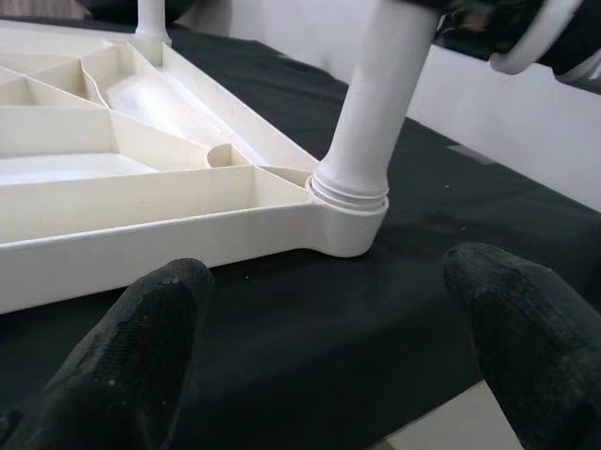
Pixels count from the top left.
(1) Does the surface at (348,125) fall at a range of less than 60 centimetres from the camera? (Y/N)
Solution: Y
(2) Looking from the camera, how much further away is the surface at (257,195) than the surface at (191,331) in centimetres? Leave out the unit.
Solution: 21.0
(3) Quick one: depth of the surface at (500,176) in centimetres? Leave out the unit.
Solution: 51.3
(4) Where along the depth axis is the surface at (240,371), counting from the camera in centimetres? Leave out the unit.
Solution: 19.3
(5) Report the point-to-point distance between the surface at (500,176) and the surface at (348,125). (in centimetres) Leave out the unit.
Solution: 35.7
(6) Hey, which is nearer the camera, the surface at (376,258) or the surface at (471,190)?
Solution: surface at (376,258)
